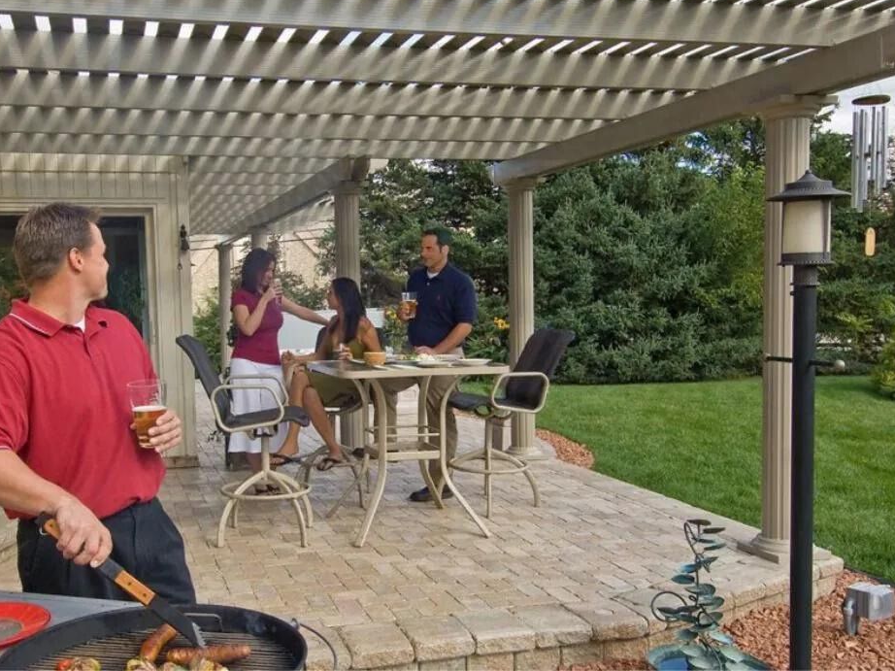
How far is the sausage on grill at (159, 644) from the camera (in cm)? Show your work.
Opposite edges: (168, 626), (142, 660)
True size ≈ 7.4 cm
Apparent size = sqrt((168 - 142)^2 + (660 - 626)^2) = 43 px
Focal length ≈ 900 px
Distance = focal length * true size / apparent size = 900 * 7.4 / 43 = 154.9 cm
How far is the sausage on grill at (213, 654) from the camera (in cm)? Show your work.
Opposite edges: (166, 654), (250, 654)
True size ≈ 14.2 cm
Apparent size = 250 - 166 = 84 px
Distance = focal length * true size / apparent size = 900 * 14.2 / 84 = 152.1 cm
